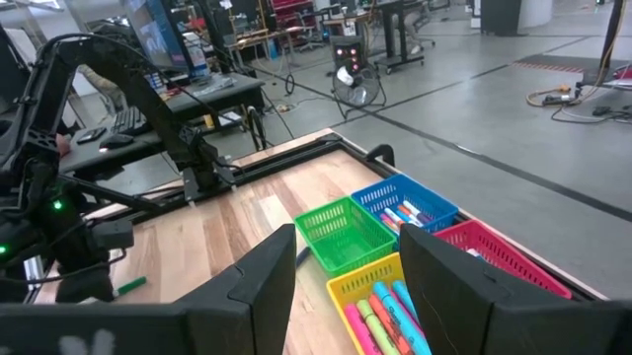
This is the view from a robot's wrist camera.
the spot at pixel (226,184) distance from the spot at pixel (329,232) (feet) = 1.1
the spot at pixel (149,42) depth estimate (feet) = 4.1
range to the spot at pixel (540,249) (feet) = 5.0
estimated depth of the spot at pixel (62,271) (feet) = 1.6
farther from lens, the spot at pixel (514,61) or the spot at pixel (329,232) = spot at pixel (514,61)
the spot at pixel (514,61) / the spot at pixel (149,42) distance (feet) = 13.9
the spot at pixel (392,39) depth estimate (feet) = 14.8
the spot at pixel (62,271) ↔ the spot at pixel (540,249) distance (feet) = 5.9
